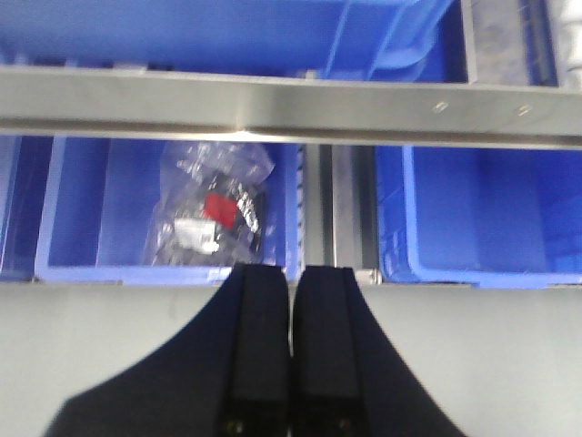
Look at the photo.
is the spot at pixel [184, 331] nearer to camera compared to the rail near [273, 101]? yes
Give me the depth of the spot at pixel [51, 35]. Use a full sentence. The photo places the spot at pixel [51, 35] at a depth of 25.5 centimeters.
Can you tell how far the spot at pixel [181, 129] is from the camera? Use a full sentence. The spot at pixel [181, 129] is at a depth of 34.0 centimeters.
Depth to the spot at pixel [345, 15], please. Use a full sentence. The spot at pixel [345, 15] is at a depth of 20.9 centimeters.
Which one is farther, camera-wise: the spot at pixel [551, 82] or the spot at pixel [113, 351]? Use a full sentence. From the camera's viewpoint, the farther of the spot at pixel [551, 82] and the spot at pixel [113, 351] is the spot at pixel [113, 351].
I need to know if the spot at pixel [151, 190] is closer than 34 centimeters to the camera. no
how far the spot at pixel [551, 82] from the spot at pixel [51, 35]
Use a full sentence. The spot at pixel [551, 82] and the spot at pixel [51, 35] are 29.6 centimeters apart.
